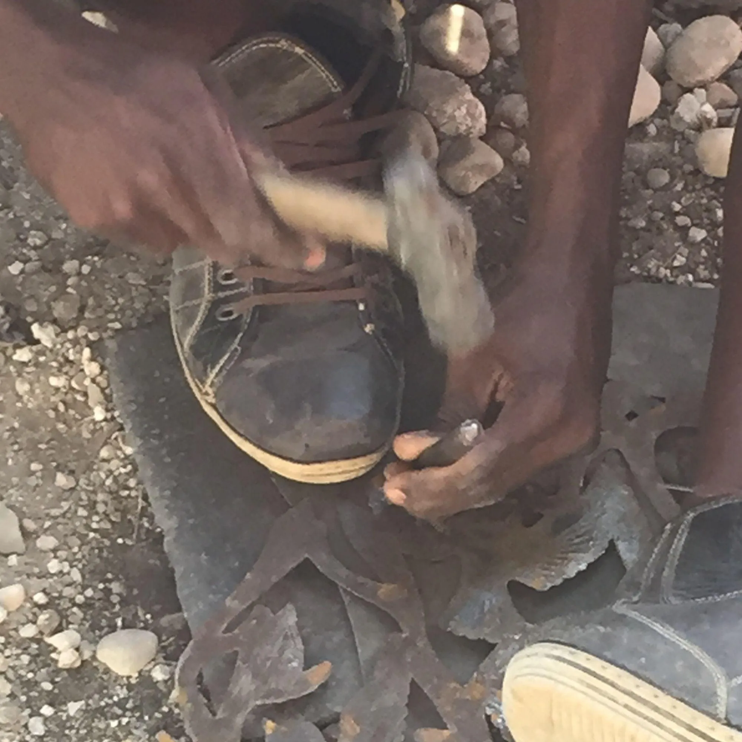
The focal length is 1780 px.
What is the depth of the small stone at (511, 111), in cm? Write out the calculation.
Edges: (491, 117), (528, 117)
True size ~ 2.1 cm
Size in pixels = 528 - 491 = 37 px
Depth = focal length * true size / size in pixels = 1780 * 2.1 / 37 = 101.0 cm
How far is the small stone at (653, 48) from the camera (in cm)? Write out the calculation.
Edges: (650, 26), (654, 75)
True size ~ 2.9 cm
Size in pixels = sqrt((654 - 650)**2 + (75 - 26)**2) = 49 px
Depth = focal length * true size / size in pixels = 1780 * 2.9 / 49 = 105.3 cm
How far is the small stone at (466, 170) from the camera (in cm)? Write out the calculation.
Edges: (443, 182), (490, 146)
True size ~ 3.3 cm
Size in pixels = sqrt((490 - 443)**2 + (182 - 146)**2) = 59 px
Depth = focal length * true size / size in pixels = 1780 * 3.3 / 59 = 99.6 cm
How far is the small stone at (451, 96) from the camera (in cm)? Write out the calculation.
Edges: (407, 102), (482, 103)
True size ~ 4.2 cm
Size in pixels = sqrt((482 - 407)**2 + (103 - 102)**2) = 75 px
Depth = focal length * true size / size in pixels = 1780 * 4.2 / 75 = 99.7 cm
